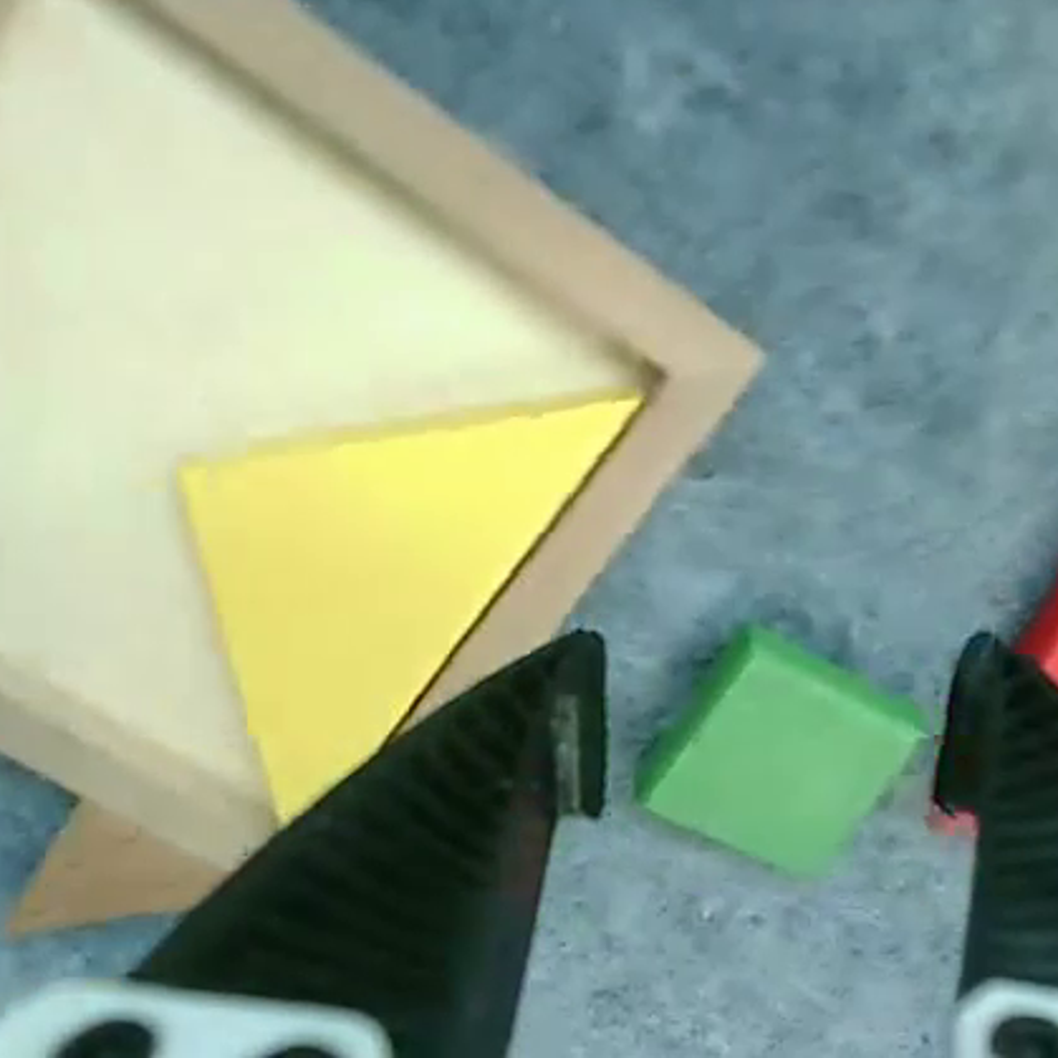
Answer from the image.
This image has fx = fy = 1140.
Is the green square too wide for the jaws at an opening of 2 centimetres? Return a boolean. True
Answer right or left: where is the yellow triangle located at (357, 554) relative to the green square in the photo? Left
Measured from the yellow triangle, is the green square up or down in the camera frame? Down
